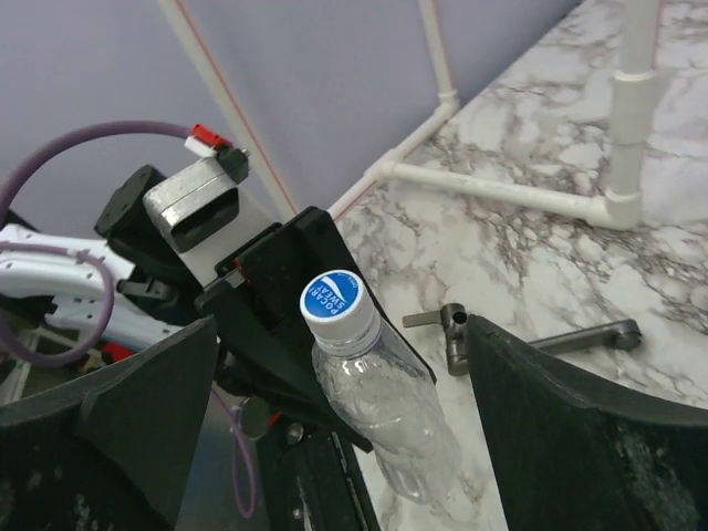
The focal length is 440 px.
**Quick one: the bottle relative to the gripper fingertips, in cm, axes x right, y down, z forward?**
(1.5, 3.4, 5.0)

